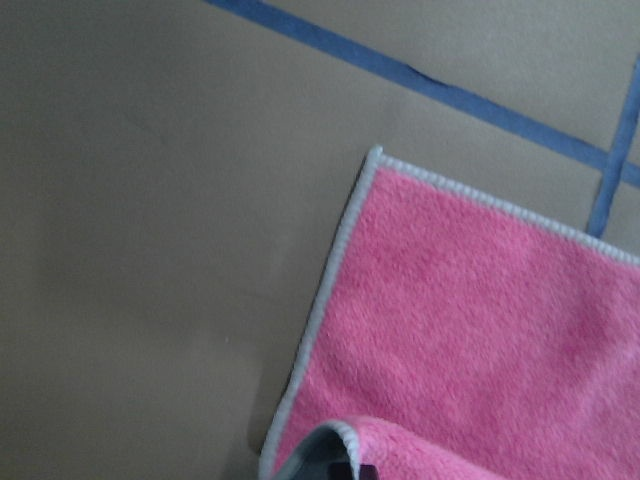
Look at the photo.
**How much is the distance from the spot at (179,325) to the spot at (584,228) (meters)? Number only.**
0.195

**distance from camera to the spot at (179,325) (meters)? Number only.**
0.202

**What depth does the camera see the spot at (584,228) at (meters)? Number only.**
0.225

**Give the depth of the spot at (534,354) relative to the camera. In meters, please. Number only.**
0.218

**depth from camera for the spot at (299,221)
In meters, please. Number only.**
0.208

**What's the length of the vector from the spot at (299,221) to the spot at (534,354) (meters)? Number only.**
0.126

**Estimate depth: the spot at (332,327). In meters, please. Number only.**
0.207

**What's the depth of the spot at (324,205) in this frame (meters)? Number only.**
0.210

